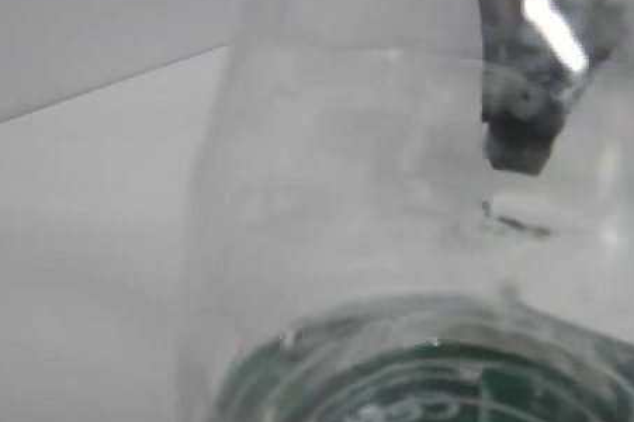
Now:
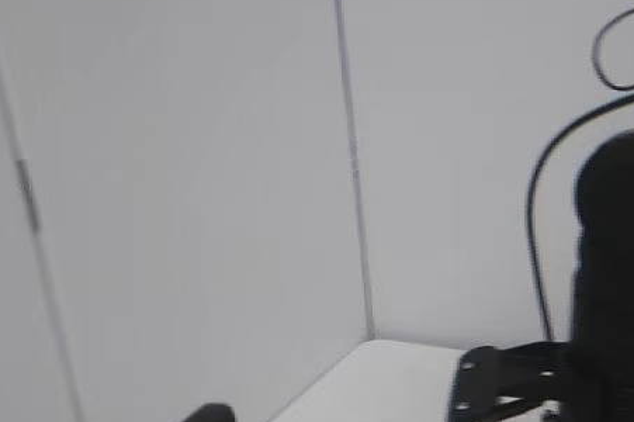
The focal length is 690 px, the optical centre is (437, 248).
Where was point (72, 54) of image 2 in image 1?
out of view
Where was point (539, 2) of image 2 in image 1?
out of view
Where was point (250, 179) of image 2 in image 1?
out of view
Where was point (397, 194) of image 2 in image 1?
out of view
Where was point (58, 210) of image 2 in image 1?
out of view
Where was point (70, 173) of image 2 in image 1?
out of view
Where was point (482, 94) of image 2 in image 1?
out of view
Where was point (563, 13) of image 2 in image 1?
out of view
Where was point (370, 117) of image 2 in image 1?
out of view
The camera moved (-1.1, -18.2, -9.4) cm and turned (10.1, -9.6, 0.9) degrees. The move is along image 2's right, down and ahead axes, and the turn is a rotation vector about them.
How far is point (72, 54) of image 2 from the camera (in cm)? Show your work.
Same point in image 1: out of view, so can't triangulate
Depth by eye ≈ 45.8 cm
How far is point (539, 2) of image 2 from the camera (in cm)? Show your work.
Same point in image 1: out of view, so can't triangulate
Depth by eye ≈ 66.3 cm
